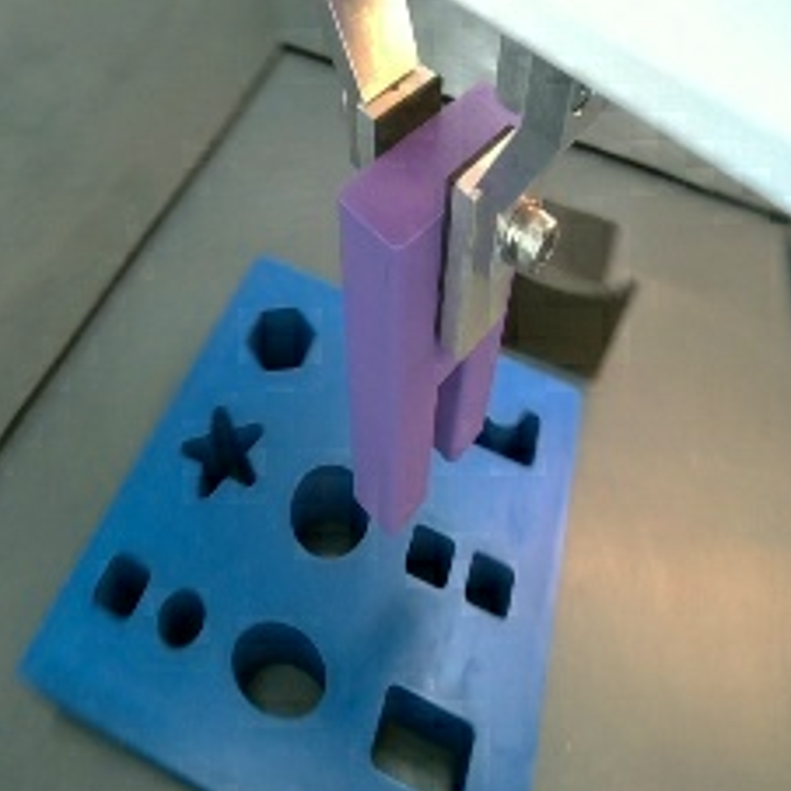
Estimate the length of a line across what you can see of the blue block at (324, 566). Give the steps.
True size ≈ 22.6 cm
Edge pixels: (123, 484), (544, 656)
Apparent size = sqrt((544 - 123)^2 + (656 - 484)^2) = 455 px
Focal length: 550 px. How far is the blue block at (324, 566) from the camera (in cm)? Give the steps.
Distance from the camera = focal length * true size / apparent size = 550 * 22.6 / 455 = 27.3 cm
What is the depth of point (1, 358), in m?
0.353
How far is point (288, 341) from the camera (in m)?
0.371
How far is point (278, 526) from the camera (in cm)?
28.6
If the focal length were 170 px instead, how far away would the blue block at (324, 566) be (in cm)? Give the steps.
Distance from the camera = focal length * true size / apparent size = 170 * 22.6 / 455 = 8.4 cm
